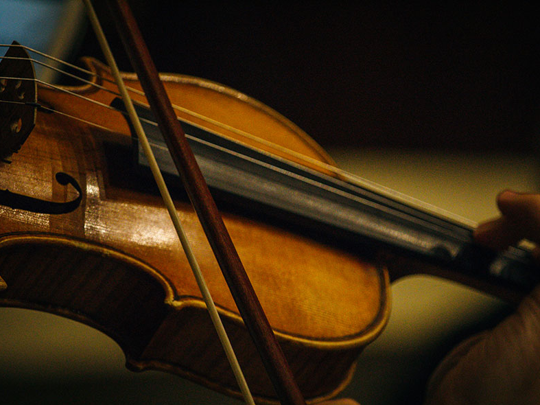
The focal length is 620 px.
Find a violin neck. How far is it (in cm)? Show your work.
Pixel: (346, 213)
Edge pixels: (113, 103), (535, 281)
Size in pixels = sqrt((535 - 113)**2 + (281 - 103)**2) = 458 px
True size ~ 19.6 cm
Distance = focal length * true size / size in pixels = 620 * 19.6 / 458 = 26.5 cm
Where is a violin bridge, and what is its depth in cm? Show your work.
Pixel: (12, 103)
Edge pixels: (5, 159), (17, 42)
Size in pixels = sqrt((17 - 5)**2 + (159 - 42)**2) = 118 px
True size ~ 3.8 cm
Distance = focal length * true size / size in pixels = 620 * 3.8 / 118 = 20.0 cm
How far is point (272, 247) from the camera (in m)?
0.241
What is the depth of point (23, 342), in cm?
31.3
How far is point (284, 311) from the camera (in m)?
0.225
